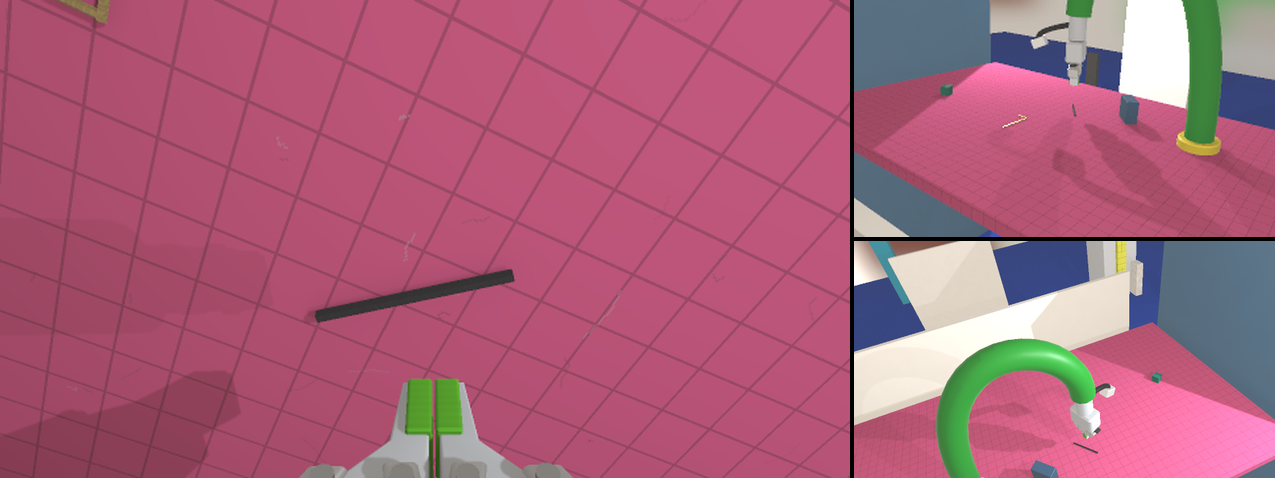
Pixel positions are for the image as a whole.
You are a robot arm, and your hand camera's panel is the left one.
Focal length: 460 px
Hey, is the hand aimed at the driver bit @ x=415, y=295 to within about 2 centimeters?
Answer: Yes.
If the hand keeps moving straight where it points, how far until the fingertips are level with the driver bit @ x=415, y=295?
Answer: 2.5 inches.
